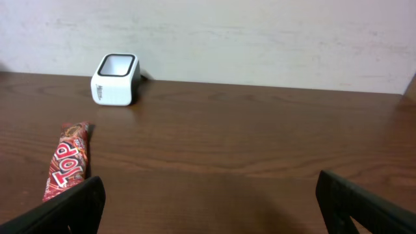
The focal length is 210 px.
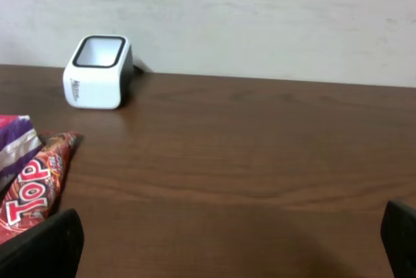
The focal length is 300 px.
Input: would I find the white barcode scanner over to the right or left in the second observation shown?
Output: Left.
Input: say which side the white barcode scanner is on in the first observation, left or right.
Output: Left.
